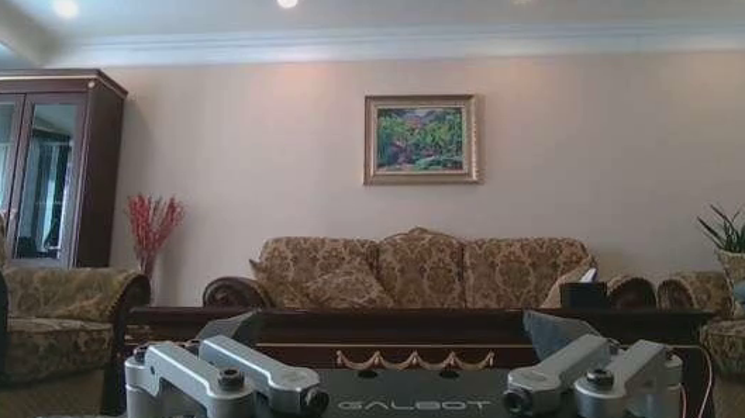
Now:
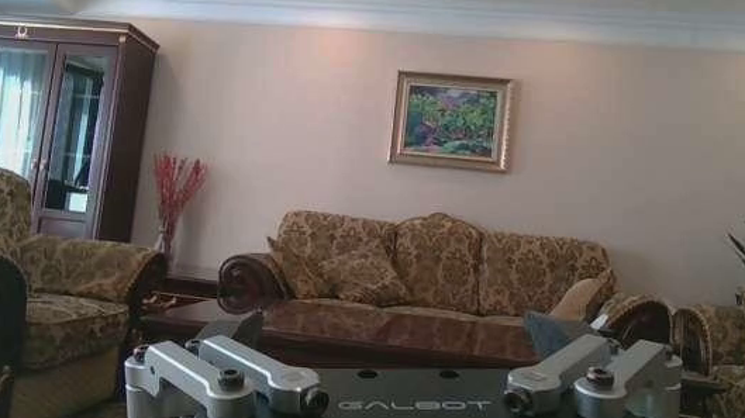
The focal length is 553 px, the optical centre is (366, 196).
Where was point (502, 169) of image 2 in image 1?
[474, 180]
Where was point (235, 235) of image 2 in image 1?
[215, 270]
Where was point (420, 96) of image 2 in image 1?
[388, 118]
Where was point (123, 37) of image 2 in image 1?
[92, 82]
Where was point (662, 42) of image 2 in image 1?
[609, 49]
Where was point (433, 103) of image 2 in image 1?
[401, 124]
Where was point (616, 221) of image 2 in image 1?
[590, 219]
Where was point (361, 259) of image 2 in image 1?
[345, 276]
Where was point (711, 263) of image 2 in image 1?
[686, 251]
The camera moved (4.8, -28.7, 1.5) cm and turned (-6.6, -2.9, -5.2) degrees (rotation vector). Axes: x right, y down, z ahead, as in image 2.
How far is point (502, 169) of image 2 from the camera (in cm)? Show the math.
Match in image 1: (474, 180)
Lens distortion: small
Corrected for the turn = (474, 180) rotated by (6.6, 2.9, 5.2) degrees = (508, 127)
Shift in y = 127 - 169 = -42 px
Pixels from centre = 127 - 196 = -69 px
Depth = (focal length · move down - pixels from centre · move ahead) / shift = (553 · (-28.7) - (-69) · 1.5) / (-42) = (-15871.1 - (-103.5)) / (-42) = -15767.6 / (-42) = 375.4 cm
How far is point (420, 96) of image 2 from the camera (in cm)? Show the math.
Match in image 1: (388, 118)
Lens distortion: small
Corrected for the turn = (388, 118) rotated by (6.6, 2.9, 5.2) degrees = (427, 55)
Shift in y = 55 - 96 = -41 px
Pixels from centre = 55 - 196 = -141 px
Depth = (focal length · move down - pixels from centre · move ahead) / shift = (553 · (-28.7) - (-141) · 1.5) / (-41) = (-15871.1 - (-211.5)) / (-41) = -15659.6 / (-41) = 381.9 cm
